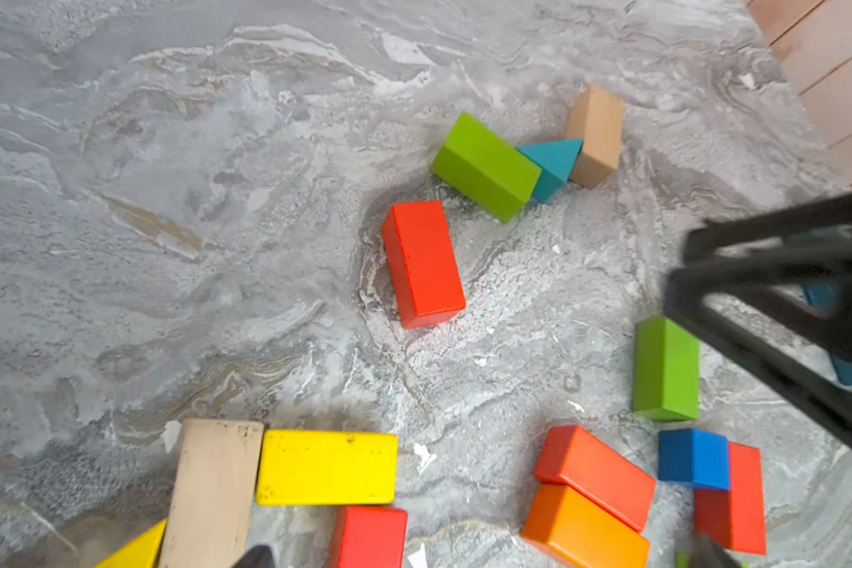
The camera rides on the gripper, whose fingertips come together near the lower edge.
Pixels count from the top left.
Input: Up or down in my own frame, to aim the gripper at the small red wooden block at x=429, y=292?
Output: down
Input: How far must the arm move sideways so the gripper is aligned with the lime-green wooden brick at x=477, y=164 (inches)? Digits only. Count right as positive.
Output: -0.1
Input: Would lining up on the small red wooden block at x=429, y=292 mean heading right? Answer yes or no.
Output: no
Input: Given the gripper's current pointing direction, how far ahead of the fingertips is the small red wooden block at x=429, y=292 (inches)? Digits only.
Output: 6.3
